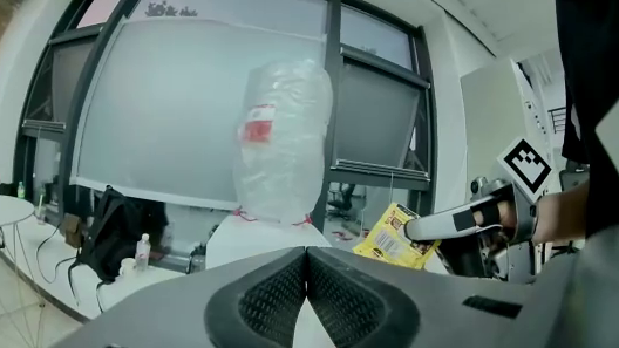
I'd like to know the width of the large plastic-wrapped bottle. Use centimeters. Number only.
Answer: 22.9
